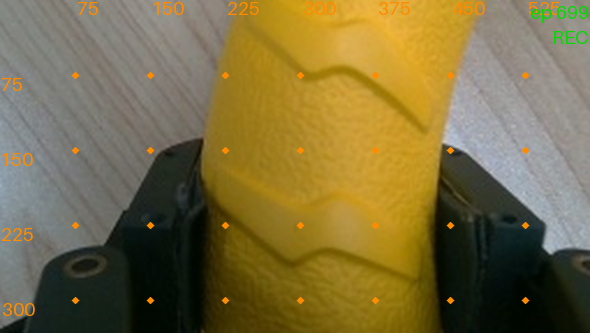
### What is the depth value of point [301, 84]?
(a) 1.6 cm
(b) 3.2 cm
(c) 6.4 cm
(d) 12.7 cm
(c) 6.4 cm

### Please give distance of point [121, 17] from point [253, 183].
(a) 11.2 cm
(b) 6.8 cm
(b) 6.8 cm

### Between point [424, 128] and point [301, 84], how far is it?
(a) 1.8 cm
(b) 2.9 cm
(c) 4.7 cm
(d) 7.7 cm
(a) 1.8 cm

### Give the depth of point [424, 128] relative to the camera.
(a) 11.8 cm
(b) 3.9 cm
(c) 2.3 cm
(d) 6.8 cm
(d) 6.8 cm

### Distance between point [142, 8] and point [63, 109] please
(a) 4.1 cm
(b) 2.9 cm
(b) 2.9 cm

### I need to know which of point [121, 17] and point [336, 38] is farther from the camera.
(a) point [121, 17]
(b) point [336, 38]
(a) point [121, 17]

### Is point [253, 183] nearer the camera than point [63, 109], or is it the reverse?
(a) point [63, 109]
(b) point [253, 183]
(b) point [253, 183]

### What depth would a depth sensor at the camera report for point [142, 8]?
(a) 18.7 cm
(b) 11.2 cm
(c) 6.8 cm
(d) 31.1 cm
(b) 11.2 cm

